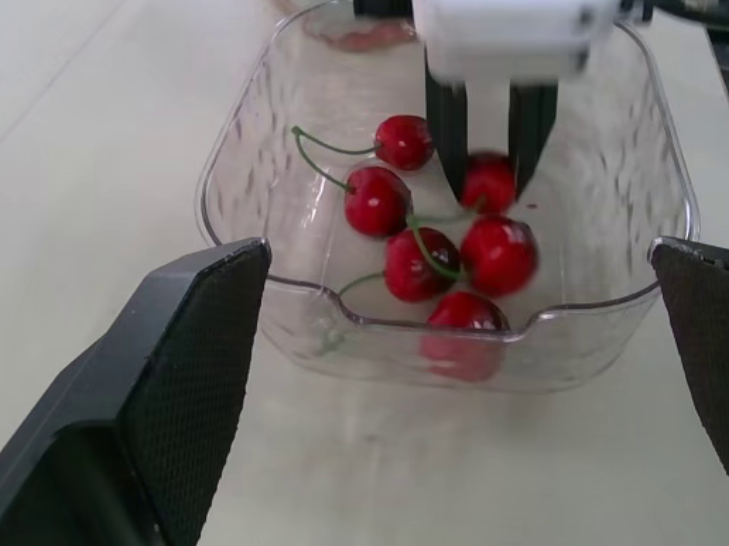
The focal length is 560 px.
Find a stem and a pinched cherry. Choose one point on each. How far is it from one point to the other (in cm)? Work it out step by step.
Stem: pixel (298, 133), depth ≈ 27.1 cm
Pinched cherry: pixel (499, 253), depth ≈ 20.5 cm
Offset across the image ≈ 10.3 cm
Depth offset = 27.1 − 20.5 = 6.6 cm
Straight-line distance = √(offset across the image² + depth offset²) = √(10.3² + 6.6²) = 12.2 cm
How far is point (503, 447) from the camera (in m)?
0.188
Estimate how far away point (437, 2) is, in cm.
12.3
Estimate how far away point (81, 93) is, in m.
0.315
